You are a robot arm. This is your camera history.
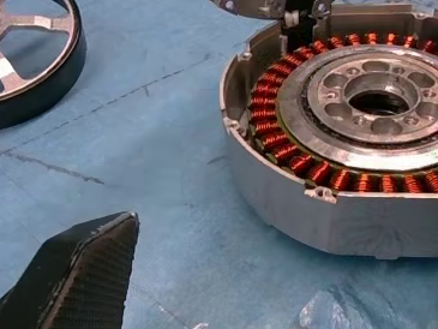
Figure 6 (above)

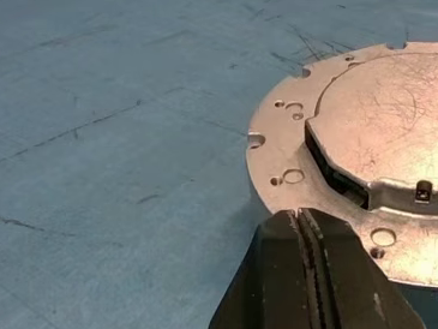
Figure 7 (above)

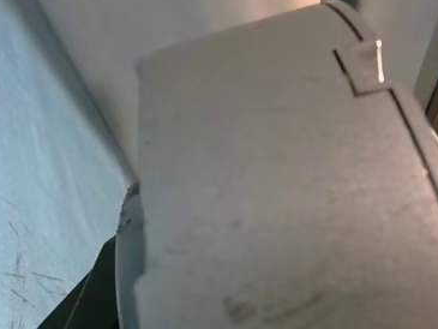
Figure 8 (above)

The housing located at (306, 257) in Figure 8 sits 2 inches from the camera.
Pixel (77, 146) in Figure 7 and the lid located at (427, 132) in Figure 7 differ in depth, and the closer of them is the lid located at (427, 132) in Figure 7.
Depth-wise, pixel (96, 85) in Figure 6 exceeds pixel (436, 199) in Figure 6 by 4 inches.
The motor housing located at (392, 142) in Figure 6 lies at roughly 5 inches from the camera.
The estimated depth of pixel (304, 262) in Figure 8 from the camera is 2 inches.
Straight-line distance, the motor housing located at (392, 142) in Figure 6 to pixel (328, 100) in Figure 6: 1 inch.
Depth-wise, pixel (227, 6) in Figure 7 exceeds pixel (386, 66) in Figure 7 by 7 inches.
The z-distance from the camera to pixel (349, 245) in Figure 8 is 2 inches.
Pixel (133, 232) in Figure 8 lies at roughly 3 inches from the camera.
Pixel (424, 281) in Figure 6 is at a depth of 5 inches.
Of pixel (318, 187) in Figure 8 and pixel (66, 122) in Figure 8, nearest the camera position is pixel (318, 187) in Figure 8.
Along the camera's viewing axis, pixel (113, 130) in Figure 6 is 7 inches out.
